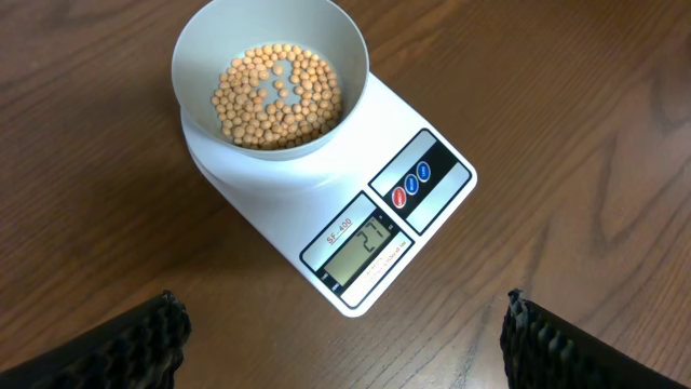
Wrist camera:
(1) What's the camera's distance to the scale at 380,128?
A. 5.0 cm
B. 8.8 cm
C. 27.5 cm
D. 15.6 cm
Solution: C. 27.5 cm
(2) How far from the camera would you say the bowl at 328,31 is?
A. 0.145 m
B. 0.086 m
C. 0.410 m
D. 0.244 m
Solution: D. 0.244 m
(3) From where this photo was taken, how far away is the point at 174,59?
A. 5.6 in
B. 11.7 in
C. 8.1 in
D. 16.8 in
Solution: C. 8.1 in
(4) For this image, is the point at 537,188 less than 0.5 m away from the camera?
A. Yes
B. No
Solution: A. Yes
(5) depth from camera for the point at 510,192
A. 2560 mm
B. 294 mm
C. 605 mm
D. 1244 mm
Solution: B. 294 mm
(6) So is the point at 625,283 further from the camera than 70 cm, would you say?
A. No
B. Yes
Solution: A. No
